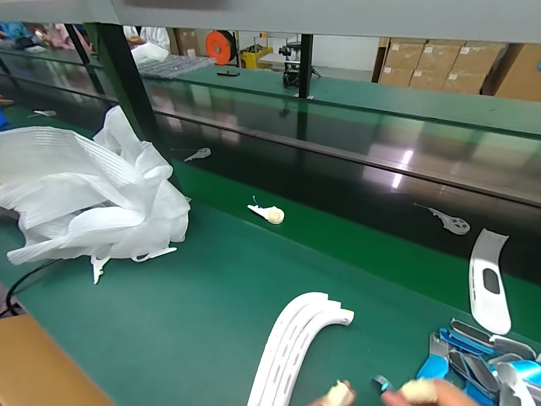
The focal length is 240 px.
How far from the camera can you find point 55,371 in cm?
38.4

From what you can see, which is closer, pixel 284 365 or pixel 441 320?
pixel 284 365

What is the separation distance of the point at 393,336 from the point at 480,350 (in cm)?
12.2

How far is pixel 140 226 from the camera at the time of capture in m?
0.497

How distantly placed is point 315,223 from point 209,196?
28.4 cm

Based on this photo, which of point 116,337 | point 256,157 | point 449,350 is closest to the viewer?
point 449,350

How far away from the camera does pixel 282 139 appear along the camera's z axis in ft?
3.035

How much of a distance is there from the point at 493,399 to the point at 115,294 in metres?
0.641

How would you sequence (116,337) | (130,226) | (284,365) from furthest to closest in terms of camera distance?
1. (130,226)
2. (116,337)
3. (284,365)

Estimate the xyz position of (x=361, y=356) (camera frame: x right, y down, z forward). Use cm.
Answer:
(14.5, 24.5, 38.2)

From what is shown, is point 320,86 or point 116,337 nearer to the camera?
point 116,337

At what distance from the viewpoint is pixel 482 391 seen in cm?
32.8

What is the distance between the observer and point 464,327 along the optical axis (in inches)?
15.66

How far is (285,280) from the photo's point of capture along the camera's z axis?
1.545 feet

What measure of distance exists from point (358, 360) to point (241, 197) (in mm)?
424

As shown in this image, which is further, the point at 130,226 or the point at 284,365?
the point at 130,226

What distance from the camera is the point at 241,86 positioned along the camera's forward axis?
5.723ft

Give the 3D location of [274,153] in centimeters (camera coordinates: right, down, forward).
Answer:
(2.4, -28.3, 136.8)

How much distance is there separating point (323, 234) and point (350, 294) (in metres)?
0.177

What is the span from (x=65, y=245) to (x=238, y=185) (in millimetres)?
389

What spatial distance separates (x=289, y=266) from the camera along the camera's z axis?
487mm

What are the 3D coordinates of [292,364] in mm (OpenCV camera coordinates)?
(31, 225, 333)

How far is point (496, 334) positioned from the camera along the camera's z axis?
1.253ft
